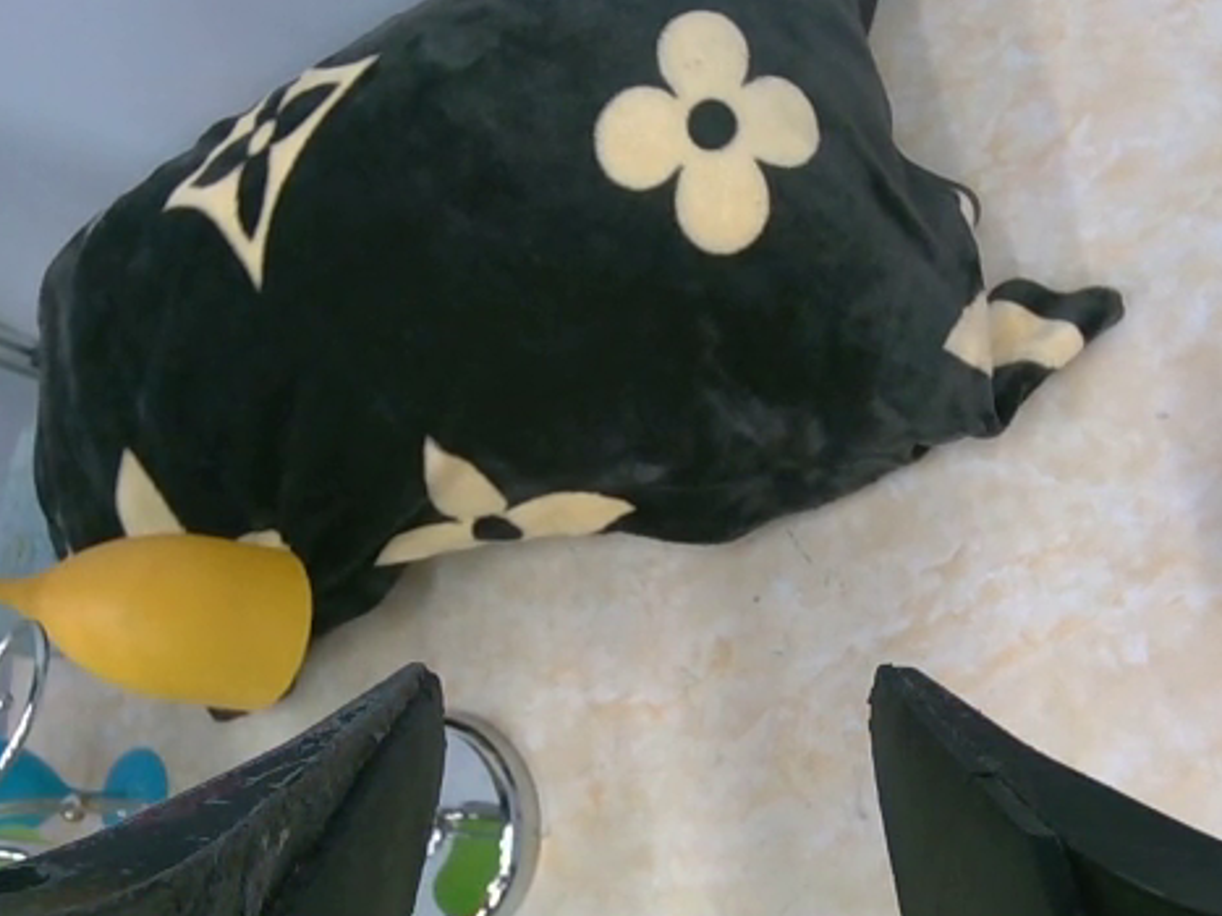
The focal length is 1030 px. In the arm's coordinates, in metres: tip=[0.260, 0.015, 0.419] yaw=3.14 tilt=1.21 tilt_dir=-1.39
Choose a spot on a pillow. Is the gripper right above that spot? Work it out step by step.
Pillow: pixel (587, 255)
Spot straight below the gripper: (1032, 806)
Gap right in the picture ≈ -0.150 m
Gap up in the picture ≈ 0.240 m
Picture right, in the arm's axes = (cos(yaw), sin(yaw)) = (cos(3.14), sin(3.14)) = (-1.000, 0.002)
Picture up, in the arm's axes = (-sin(yaw), cos(yaw)) = (-0.002, -1.000)
Move = gap right × picture right + gap up × picture up = -0.150 × (-1.000, 0.002) + 0.240 × (-0.002, -1.000) = (0.150, -0.240) m
New position = tip + move = (0.260, 0.015) + (0.150, -0.240) = (0.410, -0.225) m
Length of the move = √(0.150² + (-0.240)²) = 0.283 m
Lined up (within 0.02 m)? 0.283 ≥ 0.02, so no
